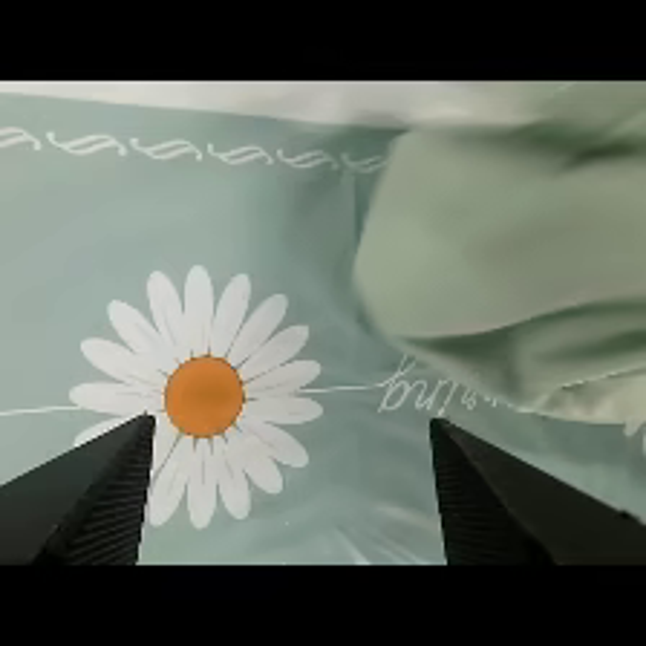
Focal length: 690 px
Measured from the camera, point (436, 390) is 37.2 cm away.
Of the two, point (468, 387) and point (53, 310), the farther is point (468, 387).
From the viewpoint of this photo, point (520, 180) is 39.3 cm away.
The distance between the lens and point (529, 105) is 39.3 cm.
